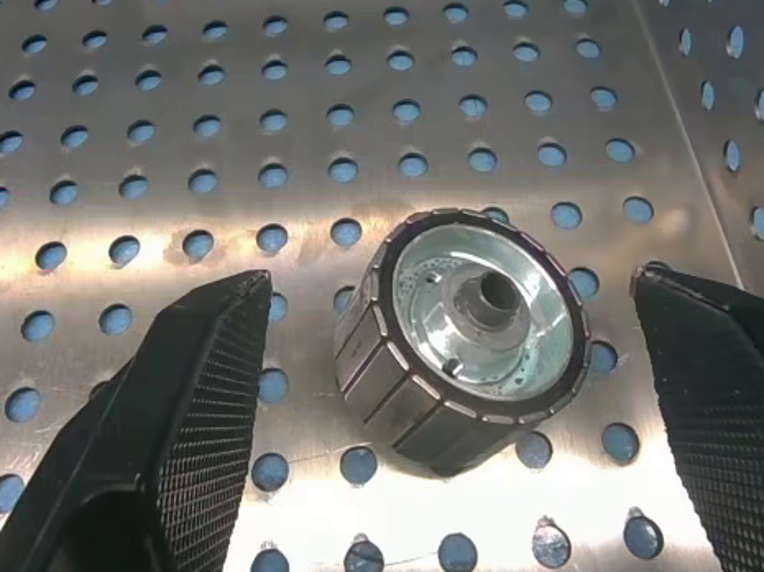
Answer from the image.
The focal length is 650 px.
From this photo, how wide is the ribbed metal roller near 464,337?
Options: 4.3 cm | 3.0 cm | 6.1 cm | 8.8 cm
4.3 cm
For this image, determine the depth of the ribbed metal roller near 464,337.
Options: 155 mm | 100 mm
100 mm
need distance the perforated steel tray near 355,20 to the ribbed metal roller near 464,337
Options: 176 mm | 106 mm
106 mm
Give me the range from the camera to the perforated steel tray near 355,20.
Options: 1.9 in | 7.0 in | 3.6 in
7.0 in
